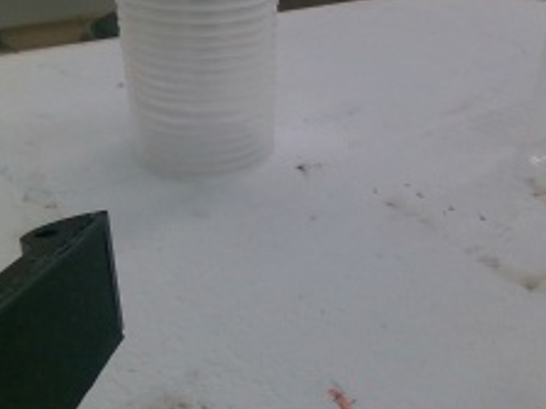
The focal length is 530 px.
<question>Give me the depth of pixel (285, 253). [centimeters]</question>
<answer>~20.7 cm</answer>
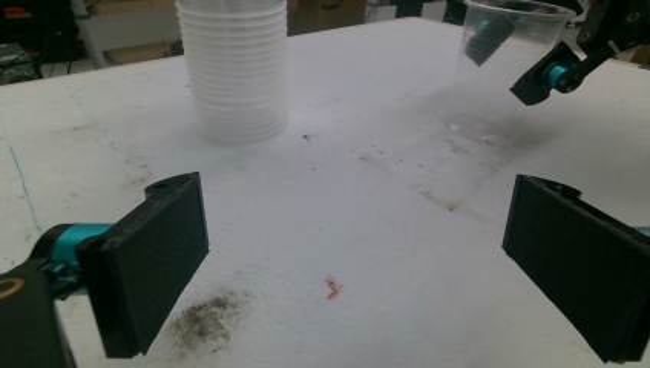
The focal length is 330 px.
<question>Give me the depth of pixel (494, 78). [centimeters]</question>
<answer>~24.7 cm</answer>
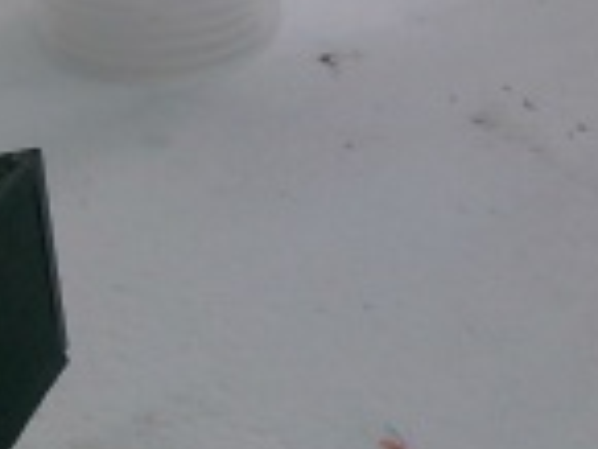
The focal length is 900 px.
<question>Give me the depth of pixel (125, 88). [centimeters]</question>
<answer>~24.2 cm</answer>
